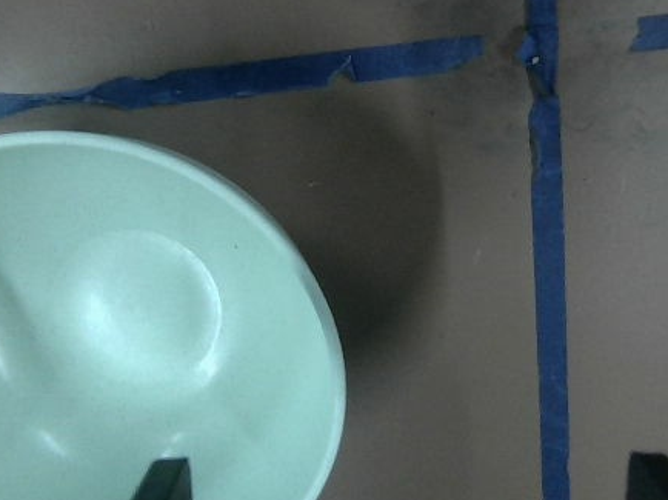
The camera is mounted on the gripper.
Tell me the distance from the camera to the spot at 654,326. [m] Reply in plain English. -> Somewhere near 0.236 metres.
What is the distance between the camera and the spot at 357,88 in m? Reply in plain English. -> The spot at 357,88 sits about 0.211 metres away.
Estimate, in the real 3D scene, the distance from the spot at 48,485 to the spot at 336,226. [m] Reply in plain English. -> About 0.120 metres.
